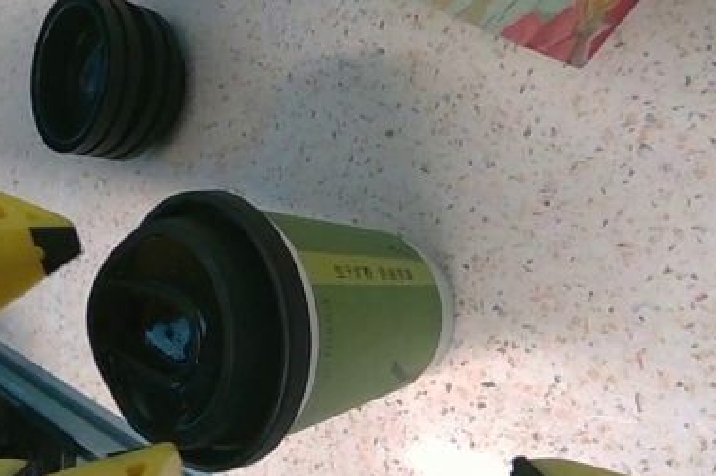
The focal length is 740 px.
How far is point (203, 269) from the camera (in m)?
0.215
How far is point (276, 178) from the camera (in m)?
0.366
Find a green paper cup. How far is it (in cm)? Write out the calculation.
Location: (246, 323)
Opposite edges: (206, 193), (320, 419)
Size in pixels = √((320 - 206)² + (419 - 193)²) = 253 px
True size ≈ 7.8 cm
Depth = focal length × true size / size in pixels = 740 × 7.8 / 253 = 22.8 cm
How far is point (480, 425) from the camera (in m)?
0.283
